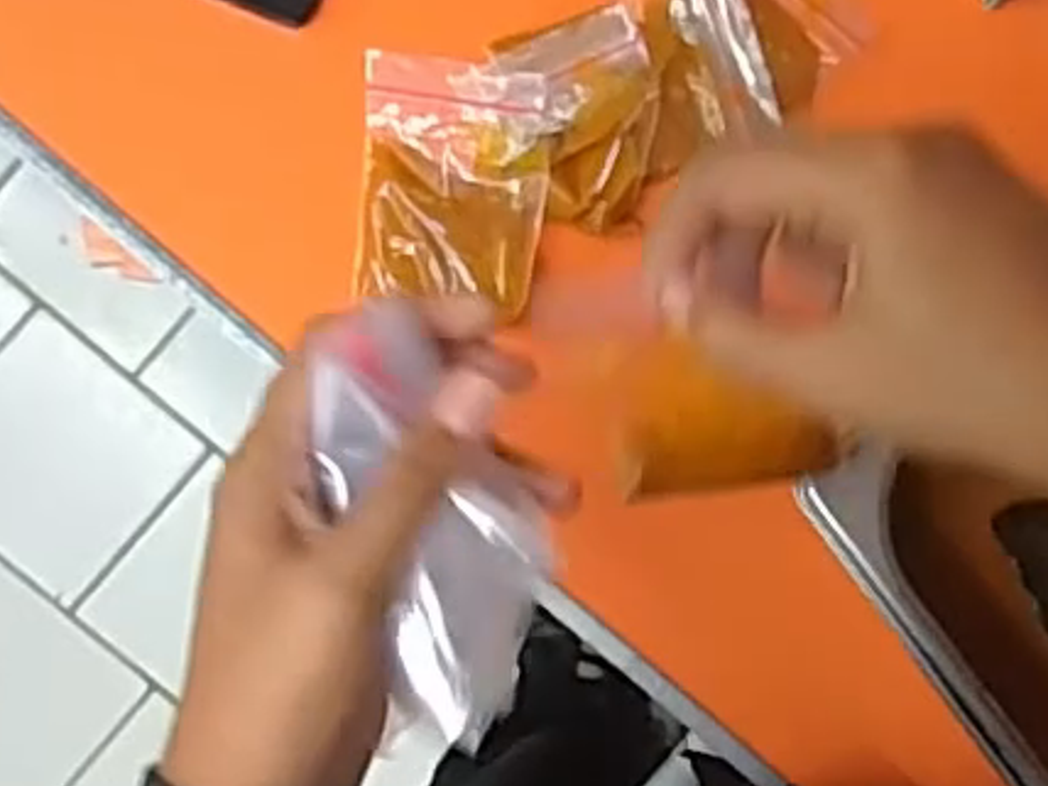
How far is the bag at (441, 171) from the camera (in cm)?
52.5
